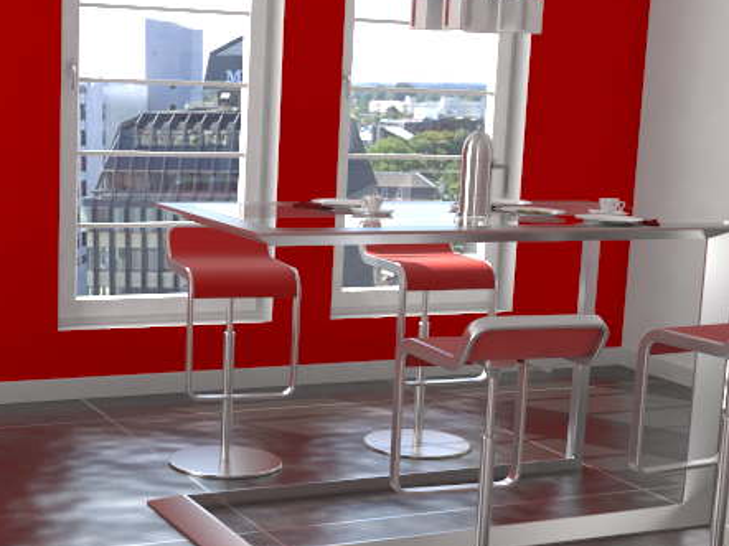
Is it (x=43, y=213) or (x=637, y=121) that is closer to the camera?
(x=43, y=213)

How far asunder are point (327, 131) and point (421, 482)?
6.65ft

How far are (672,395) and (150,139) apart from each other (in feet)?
8.84

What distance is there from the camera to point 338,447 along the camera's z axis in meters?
5.64

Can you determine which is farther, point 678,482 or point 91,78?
point 91,78

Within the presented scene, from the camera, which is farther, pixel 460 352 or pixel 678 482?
pixel 678 482

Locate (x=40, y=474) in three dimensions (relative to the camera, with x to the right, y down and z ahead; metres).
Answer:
(-1.14, 0.71, 5.06)

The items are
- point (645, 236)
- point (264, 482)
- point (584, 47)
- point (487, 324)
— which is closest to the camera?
point (487, 324)

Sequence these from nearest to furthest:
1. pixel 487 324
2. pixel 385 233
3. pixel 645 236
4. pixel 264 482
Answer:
pixel 487 324
pixel 385 233
pixel 645 236
pixel 264 482

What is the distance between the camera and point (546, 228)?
14.5ft

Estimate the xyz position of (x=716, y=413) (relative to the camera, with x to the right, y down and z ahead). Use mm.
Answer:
(1152, 462, 4856)

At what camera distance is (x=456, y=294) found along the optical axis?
23.6 feet

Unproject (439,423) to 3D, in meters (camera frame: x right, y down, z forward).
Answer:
(0.31, 0.63, 6.12)

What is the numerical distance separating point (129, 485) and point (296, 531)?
719mm

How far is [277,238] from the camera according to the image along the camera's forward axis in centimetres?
401

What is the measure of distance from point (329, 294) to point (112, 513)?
2274mm

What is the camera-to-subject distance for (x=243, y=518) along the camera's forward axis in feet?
15.4

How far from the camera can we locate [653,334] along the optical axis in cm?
432

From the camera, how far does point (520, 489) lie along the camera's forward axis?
17.1ft

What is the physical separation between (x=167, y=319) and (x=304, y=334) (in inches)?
25.2

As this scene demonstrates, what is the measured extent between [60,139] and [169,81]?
59 cm

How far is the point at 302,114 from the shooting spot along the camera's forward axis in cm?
654

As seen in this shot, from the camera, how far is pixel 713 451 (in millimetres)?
4871
